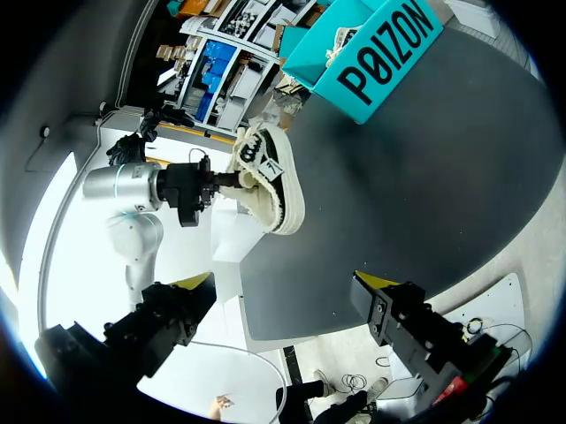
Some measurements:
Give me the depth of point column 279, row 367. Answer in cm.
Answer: approx. 132.3 centimetres
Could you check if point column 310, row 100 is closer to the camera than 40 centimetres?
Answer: no
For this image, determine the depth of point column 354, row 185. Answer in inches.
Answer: approx. 14.8 inches
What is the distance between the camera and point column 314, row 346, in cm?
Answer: approx. 125.0 centimetres
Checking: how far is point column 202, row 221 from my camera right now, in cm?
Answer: approx. 177.0 centimetres
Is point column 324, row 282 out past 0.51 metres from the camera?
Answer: no
